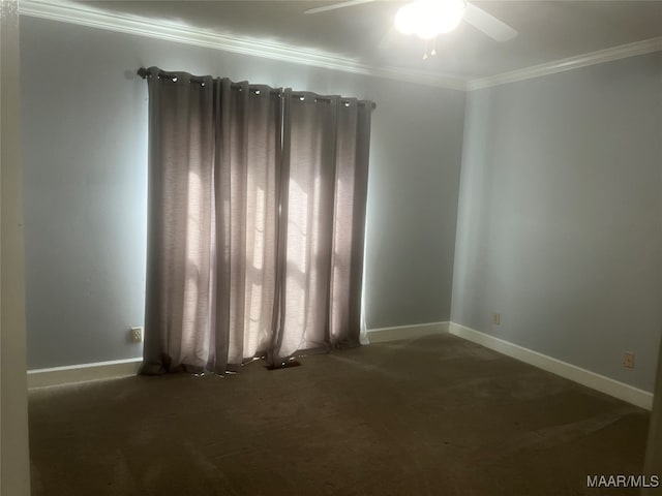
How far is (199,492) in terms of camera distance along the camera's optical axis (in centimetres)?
213

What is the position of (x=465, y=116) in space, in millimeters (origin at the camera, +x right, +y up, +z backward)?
(1253, 1224, -4516)

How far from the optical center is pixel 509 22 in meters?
2.86

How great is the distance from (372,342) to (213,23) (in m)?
2.78

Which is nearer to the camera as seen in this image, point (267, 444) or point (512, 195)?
point (267, 444)

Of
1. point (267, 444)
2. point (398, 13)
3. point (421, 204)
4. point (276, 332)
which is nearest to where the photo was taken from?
point (398, 13)

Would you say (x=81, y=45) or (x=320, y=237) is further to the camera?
(x=320, y=237)

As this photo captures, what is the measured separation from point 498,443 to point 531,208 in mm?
1987

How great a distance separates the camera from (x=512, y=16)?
2748mm

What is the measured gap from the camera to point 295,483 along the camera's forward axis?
2225mm

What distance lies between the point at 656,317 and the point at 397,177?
2164 millimetres

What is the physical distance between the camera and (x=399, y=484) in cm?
225

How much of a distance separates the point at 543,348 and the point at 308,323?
185 cm

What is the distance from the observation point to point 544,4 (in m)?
2.58

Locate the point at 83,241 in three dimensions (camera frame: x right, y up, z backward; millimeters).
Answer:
(-1612, 44, -3166)

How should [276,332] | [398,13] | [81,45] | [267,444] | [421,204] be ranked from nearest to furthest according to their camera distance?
1. [398,13]
2. [267,444]
3. [81,45]
4. [276,332]
5. [421,204]

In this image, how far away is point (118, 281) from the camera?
3.29 metres

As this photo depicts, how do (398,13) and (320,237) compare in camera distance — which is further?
(320,237)

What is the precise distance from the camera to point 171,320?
3.35 m

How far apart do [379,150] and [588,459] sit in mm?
2679

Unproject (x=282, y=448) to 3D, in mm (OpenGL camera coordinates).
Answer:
(-247, -1035, -2502)

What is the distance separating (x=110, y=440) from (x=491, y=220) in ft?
10.9

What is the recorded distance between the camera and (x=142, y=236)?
10.9ft
